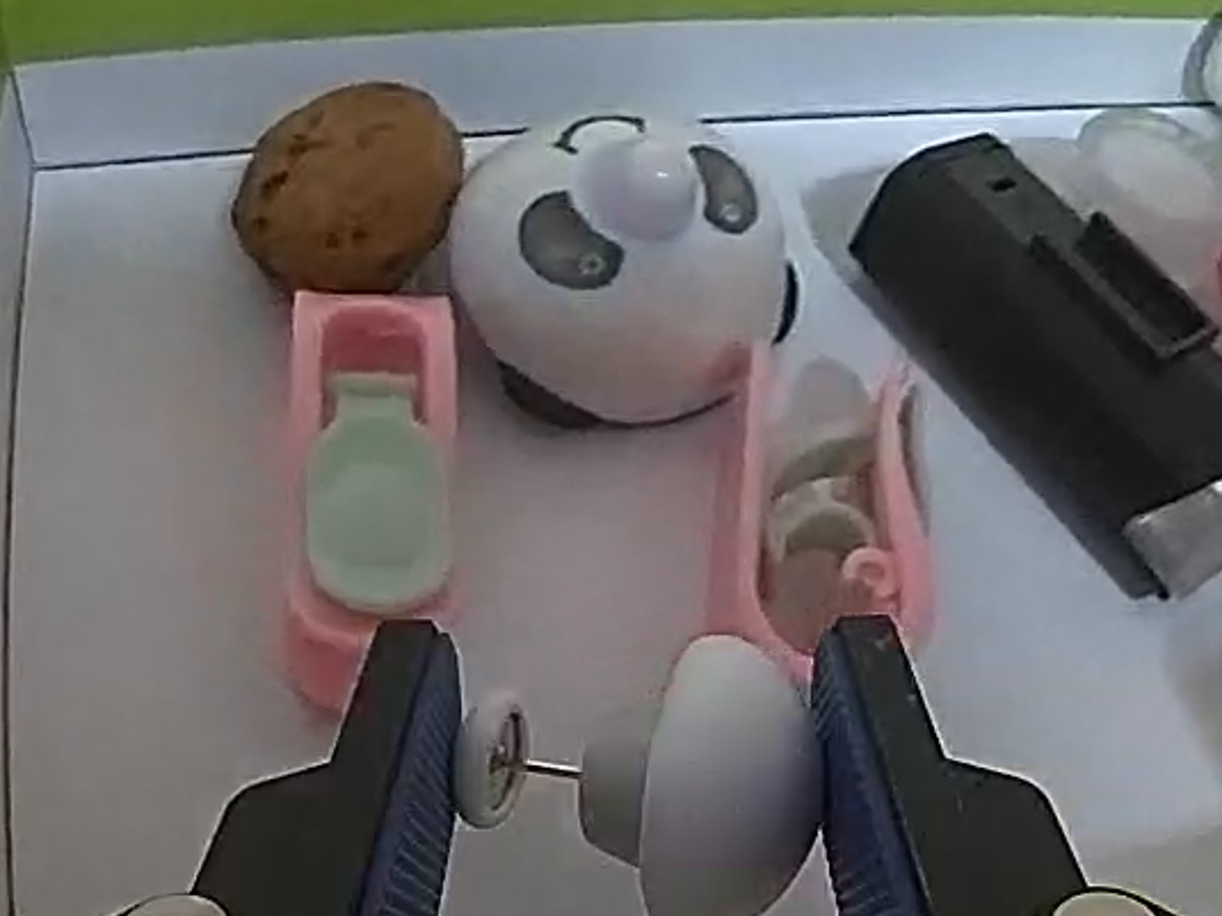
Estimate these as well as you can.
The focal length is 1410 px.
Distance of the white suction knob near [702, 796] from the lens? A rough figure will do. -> about 10 cm
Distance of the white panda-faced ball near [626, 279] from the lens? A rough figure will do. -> about 16 cm
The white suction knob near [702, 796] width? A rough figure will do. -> about 2 cm
